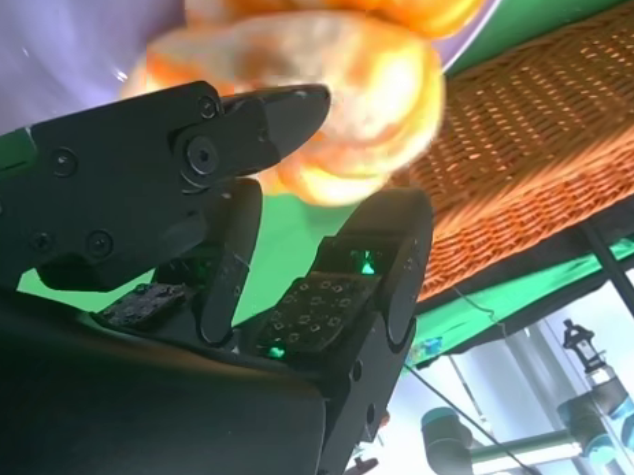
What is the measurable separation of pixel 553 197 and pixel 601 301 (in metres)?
1.794

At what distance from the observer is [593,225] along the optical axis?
0.828m

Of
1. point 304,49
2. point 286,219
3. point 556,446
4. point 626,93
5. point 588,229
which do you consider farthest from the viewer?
point 556,446

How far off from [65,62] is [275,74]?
8.1 cm

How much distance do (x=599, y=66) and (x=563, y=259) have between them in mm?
640

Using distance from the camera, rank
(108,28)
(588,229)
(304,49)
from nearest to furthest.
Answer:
1. (304,49)
2. (108,28)
3. (588,229)

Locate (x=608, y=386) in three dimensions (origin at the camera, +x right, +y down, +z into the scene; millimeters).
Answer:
(784, 401, 1394)

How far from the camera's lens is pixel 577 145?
0.255 m

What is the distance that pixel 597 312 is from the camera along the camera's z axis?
1955 millimetres

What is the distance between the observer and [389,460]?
6.417 feet

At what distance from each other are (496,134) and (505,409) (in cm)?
185.8

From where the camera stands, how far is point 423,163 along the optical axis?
0.931 feet

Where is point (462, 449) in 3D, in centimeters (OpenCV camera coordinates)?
(39.9, 58.4, 143.5)

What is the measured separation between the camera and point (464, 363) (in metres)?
1.989

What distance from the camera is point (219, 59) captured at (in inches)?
5.70

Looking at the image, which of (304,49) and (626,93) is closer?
(304,49)

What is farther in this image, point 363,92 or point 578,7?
point 578,7

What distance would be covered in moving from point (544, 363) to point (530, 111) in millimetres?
1601

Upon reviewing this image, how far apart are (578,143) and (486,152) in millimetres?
43

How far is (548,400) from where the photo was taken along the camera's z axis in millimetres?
1659

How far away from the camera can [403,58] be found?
146 mm

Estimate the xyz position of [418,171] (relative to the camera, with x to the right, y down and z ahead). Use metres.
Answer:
(0.054, -0.035, 0.283)

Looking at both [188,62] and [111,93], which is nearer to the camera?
[188,62]
